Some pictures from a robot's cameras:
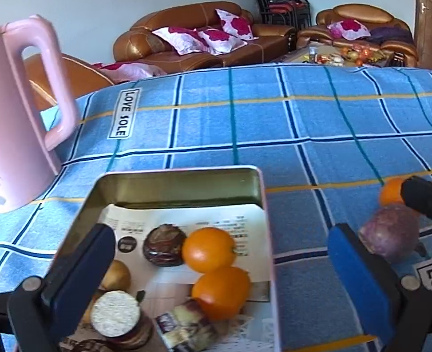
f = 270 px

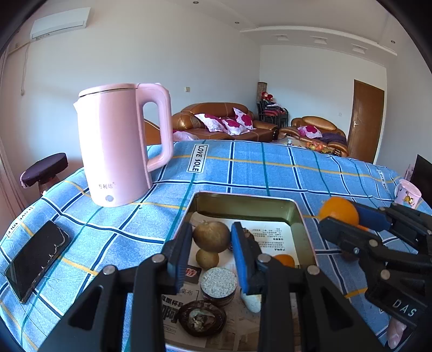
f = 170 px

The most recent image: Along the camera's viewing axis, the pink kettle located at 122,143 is 240 mm out.
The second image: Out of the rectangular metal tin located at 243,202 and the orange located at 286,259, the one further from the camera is the rectangular metal tin.
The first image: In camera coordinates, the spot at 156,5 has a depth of 2393 mm.
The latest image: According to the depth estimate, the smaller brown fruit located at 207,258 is 163 mm from the camera.
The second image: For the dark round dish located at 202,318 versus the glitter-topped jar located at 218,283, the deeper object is the glitter-topped jar.
